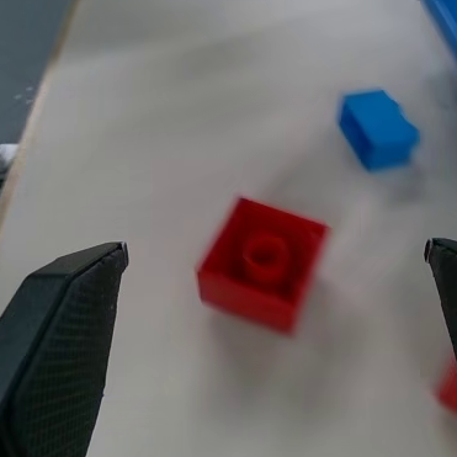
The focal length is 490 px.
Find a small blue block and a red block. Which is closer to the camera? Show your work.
Small blue block: pixel (376, 128), depth ≈ 19.8 cm
Red block: pixel (255, 272), depth ≈ 15.0 cm
Depths: 15.0 < 19.8
Closer to the camera: red block
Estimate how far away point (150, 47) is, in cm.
26.1
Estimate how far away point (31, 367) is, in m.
0.060
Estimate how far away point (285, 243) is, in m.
0.158
